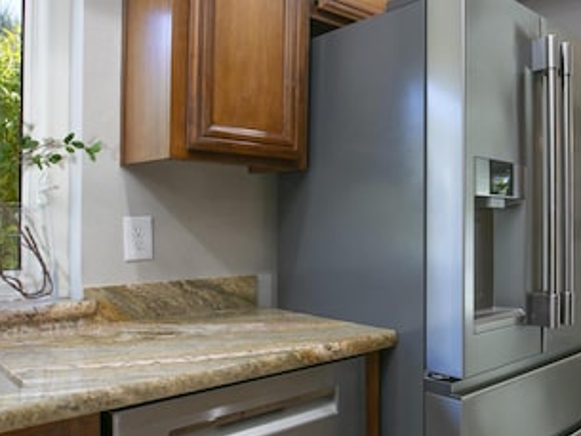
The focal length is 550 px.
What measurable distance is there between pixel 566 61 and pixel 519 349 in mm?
818

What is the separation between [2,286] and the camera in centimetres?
164

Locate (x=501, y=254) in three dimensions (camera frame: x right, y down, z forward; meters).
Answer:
(0.59, 0.10, 1.43)

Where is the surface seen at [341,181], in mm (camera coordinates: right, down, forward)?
(162, -107, 1628)

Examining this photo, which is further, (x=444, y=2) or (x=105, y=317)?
(x=105, y=317)

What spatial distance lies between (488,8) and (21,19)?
4.36ft

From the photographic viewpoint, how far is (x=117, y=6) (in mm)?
1753

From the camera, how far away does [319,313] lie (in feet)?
5.70

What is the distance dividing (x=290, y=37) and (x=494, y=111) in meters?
0.66

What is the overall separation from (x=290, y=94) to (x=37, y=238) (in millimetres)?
831

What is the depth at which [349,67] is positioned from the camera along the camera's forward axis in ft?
5.22

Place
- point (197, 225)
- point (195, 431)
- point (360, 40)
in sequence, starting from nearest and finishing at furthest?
point (195, 431) → point (360, 40) → point (197, 225)

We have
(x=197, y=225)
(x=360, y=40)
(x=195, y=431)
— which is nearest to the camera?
(x=195, y=431)

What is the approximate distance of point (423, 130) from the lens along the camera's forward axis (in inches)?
53.3

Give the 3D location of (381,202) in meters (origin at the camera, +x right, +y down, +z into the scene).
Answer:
(0.26, -0.04, 1.48)

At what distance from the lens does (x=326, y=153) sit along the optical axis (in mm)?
1678

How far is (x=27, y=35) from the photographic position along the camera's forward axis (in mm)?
1778

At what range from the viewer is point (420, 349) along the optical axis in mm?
1364

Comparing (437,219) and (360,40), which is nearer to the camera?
(437,219)

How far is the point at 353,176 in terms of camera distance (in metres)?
1.58

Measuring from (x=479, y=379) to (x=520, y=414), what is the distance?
0.21 m

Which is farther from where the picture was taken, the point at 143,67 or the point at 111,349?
the point at 143,67

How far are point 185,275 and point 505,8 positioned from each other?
1261mm
